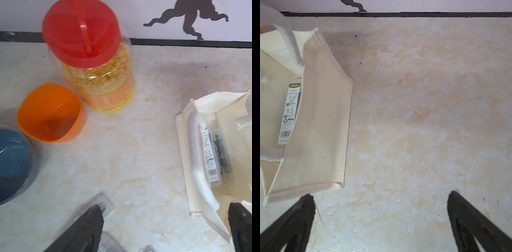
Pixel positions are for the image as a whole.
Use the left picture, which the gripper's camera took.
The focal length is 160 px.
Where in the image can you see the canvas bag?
(210, 217)

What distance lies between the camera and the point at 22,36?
0.513 m

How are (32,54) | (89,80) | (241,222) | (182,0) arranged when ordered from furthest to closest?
(32,54)
(182,0)
(89,80)
(241,222)

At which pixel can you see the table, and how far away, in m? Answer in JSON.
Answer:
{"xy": [131, 161], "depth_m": 0.394}

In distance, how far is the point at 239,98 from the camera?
0.268m

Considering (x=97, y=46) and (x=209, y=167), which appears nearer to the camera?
(x=97, y=46)

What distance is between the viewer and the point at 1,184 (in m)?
0.409

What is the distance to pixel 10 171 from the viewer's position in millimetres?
415

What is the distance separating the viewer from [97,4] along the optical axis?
24.9 centimetres

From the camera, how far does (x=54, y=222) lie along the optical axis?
15.12 inches

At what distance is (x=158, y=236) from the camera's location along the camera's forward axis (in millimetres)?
347

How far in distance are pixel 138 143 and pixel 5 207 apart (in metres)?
0.304

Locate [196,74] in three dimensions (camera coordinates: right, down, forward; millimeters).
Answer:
(208, -142, 430)

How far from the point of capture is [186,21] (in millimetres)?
430

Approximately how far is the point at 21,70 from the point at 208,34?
54.0cm

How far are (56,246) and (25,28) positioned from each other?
57.0cm

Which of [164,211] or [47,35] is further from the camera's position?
[164,211]

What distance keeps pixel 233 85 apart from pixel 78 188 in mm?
486

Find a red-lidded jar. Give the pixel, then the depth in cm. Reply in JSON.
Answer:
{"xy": [82, 29], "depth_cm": 21.0}

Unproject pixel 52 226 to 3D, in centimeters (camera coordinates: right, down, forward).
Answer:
(-14.8, 20.0, 38.2)
